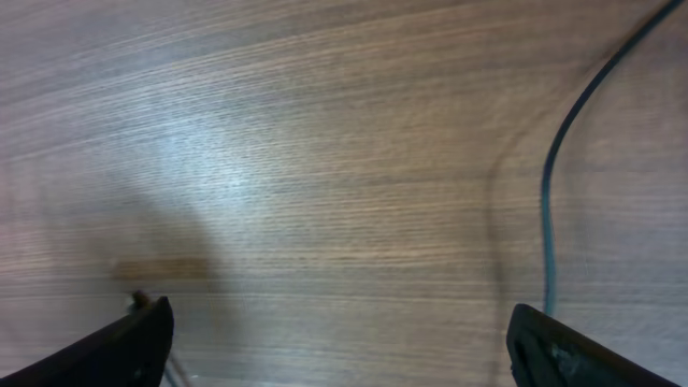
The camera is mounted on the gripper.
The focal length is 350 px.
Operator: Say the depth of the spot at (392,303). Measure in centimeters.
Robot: It's about 21.7 cm away.
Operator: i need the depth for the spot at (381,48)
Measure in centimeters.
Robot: Close to 21.0 cm.
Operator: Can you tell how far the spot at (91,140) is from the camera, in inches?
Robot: That's 10.6 in.
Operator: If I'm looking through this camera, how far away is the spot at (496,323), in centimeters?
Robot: 20.3 cm, roughly.
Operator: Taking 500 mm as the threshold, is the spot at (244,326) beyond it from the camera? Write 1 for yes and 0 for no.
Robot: 0
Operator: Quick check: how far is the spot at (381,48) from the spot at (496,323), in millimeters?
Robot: Somewhere around 176 mm.
